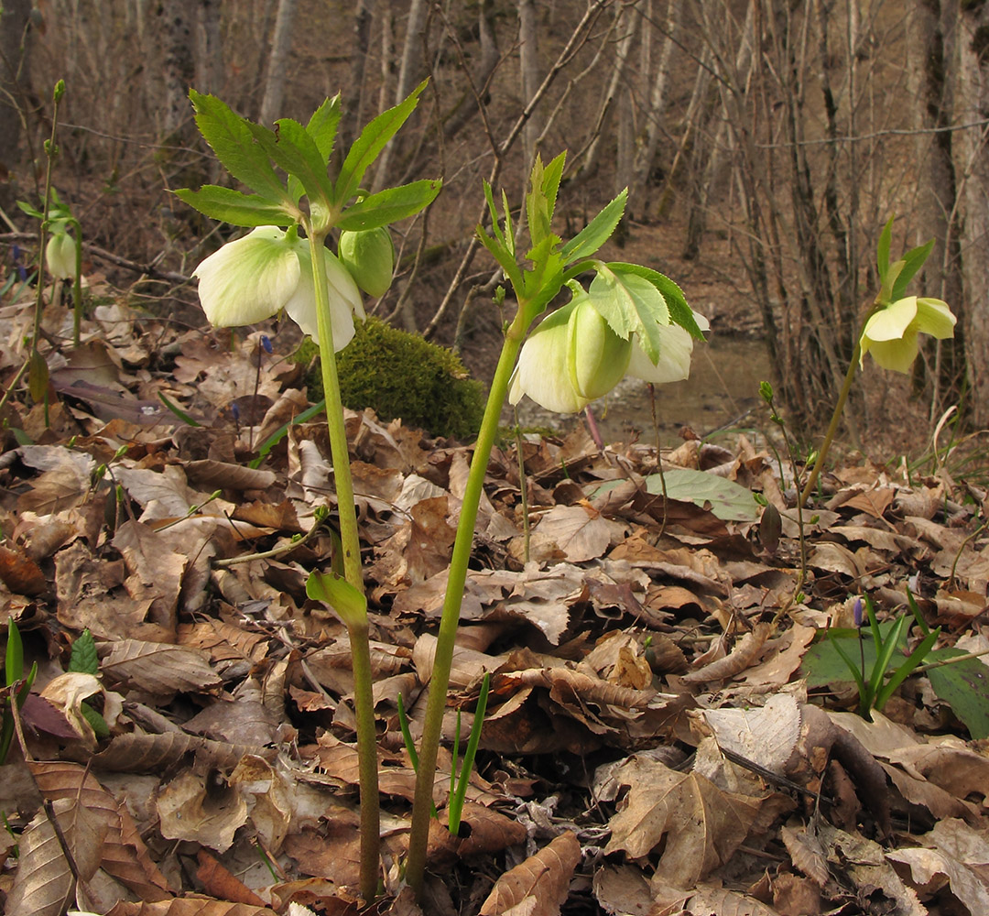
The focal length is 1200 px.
The estimated distance from the brown beech leaf at pixel (170, 752) to the white hellebore flower at pixel (592, 359) is 22.9cm.
In real life, the green stem with nodes at pixel (353, 577) is about 21.6cm long.
The real-world length of the hellebore plant at pixel (312, 302) comes to approximately 25.7cm.
The object referred to as the white hellebore flower at pixel (592, 359) is roughly 6.4cm long.
